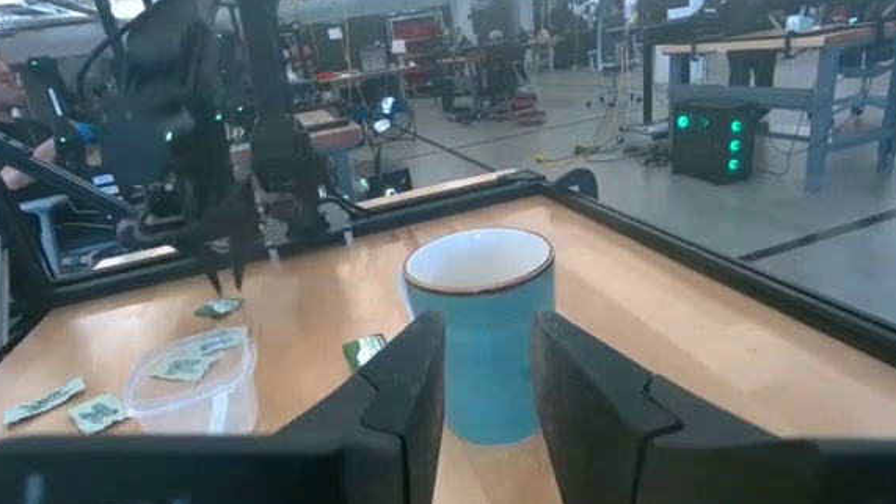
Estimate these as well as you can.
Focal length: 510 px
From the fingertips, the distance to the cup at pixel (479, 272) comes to 19.0 cm.
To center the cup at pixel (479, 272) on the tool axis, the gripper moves 1.1 cm right and 5.9 cm down.
